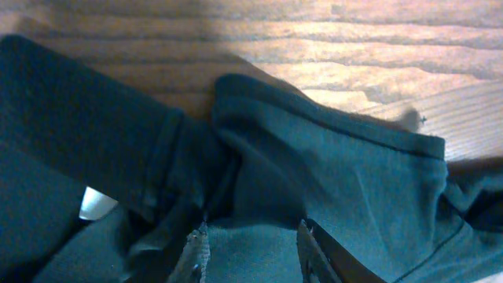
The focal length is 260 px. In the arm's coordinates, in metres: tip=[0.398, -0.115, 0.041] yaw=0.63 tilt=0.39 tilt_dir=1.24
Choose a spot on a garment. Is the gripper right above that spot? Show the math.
Garment: pixel (287, 162)
Going straight down, the gripper lands at: (229, 193)
Offset right in the image ~ 0.032 m
Offset up in the image ~ 0.012 m
Image right, in the arm's axes = (cos(yaw), sin(yaw)) = (cos(0.63), sin(0.63)) = (0.808, 0.589)
Image up, in the arm's axes = (-sin(yaw), cos(yaw)) = (-0.589, 0.808)
Move = offset right * image right + offset up * image up = 0.032 * (0.808, 0.589) + 0.012 * (-0.589, 0.808) = (0.019, 0.029) m
Target = tip + move = (0.398, -0.115) + (0.019, 0.029) = (0.417, -0.086) m
Distance to move = sqrt(0.019**2 + 0.029**2) = 0.035 m
Lined up (within 0.02 m)? 0.035 >= 0.02, so no
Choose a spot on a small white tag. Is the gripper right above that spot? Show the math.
Small white tag: pixel (98, 203)
Going straight down, the gripper lands at: (229, 193)
Offset right in the image ~ -0.061 m
Offset up in the image ~ -0.002 m
Image right, in the arm's axes = (cos(yaw), sin(yaw)) = (cos(0.63), sin(0.63)) = (0.808, 0.589)
Image up, in the arm's axes = (-sin(yaw), cos(yaw)) = (-0.589, 0.808)
Move = offset right * image right + offset up * image up = -0.061 * (0.808, 0.589) + (-0.002) * (-0.589, 0.808) = (-0.048, -0.038) m
Target = tip + move = (0.398, -0.115) + (-0.048, -0.038) = (0.350, -0.153) m
Distance to move = sqrt((-0.048)**2 + (-0.038)**2) = 0.061 m
Lined up (within 0.02 m)? 0.061 >= 0.02, so no
